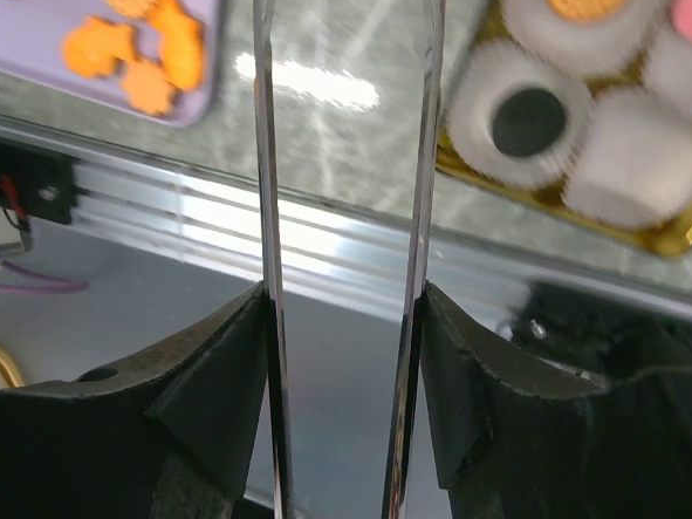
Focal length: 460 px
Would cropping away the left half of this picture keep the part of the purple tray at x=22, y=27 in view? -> no
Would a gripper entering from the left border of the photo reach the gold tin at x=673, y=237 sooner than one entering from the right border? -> no
